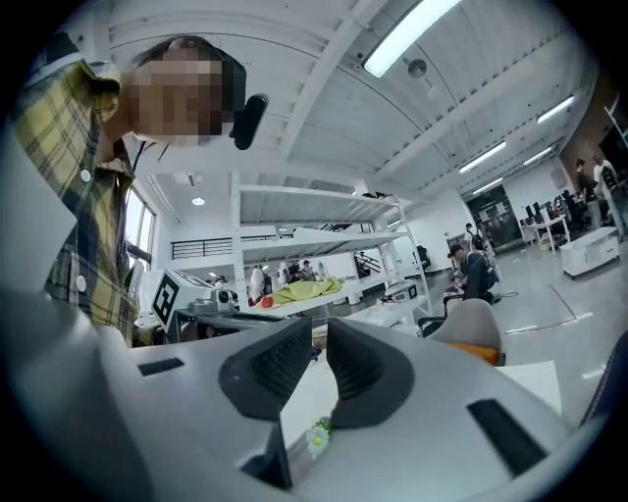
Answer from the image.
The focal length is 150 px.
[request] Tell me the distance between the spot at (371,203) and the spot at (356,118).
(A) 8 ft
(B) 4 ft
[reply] (B)
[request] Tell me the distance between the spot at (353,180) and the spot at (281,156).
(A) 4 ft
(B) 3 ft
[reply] (A)
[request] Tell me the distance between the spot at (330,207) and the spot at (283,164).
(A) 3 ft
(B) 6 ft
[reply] (A)
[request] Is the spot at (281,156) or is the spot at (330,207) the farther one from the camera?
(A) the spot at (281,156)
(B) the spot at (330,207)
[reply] (A)
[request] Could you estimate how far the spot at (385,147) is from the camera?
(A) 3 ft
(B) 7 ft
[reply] (B)
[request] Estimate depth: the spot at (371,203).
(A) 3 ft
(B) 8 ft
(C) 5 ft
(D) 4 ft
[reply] (C)
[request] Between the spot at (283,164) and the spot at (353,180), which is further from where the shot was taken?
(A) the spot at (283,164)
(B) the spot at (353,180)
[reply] (B)
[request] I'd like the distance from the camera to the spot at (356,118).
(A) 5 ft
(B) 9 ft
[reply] (A)
